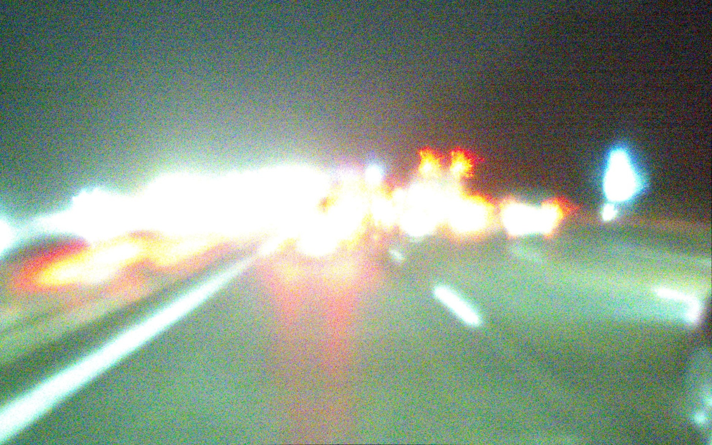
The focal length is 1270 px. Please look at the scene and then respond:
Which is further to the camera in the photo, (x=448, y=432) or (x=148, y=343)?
(x=148, y=343)

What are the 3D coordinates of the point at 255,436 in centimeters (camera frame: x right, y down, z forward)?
(-64, 140, 820)

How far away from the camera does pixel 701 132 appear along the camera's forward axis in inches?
2533

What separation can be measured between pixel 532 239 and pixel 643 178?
20.5 meters

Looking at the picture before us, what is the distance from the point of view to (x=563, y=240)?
46.8 meters

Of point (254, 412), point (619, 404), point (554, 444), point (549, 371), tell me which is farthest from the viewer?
point (549, 371)

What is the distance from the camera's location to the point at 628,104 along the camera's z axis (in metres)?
65.2

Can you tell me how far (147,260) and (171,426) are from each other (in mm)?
21343

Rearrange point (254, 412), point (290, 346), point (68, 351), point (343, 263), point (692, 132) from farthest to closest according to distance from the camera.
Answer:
1. point (692, 132)
2. point (343, 263)
3. point (290, 346)
4. point (68, 351)
5. point (254, 412)

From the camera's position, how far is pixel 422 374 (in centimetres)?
1124

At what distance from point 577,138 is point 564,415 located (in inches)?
2272

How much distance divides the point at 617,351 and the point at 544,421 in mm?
4583

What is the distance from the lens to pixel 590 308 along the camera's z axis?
60.5ft

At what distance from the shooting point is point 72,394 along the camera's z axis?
9966 millimetres

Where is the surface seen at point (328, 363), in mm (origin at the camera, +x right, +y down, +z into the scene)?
(-236, 1354, 11921)

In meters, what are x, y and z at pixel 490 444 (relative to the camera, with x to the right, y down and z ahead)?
(0.86, 1.41, 7.97)

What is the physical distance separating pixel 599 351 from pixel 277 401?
4759 mm

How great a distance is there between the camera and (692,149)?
6463cm

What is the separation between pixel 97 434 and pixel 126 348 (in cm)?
475

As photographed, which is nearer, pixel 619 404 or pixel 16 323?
pixel 619 404

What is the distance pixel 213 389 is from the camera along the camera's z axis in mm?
10256

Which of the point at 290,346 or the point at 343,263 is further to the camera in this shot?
the point at 343,263

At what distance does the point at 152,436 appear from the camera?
8.28 metres
